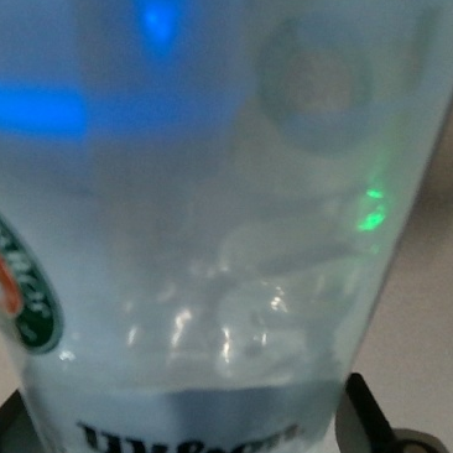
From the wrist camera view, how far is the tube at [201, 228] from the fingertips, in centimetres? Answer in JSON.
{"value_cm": 13}

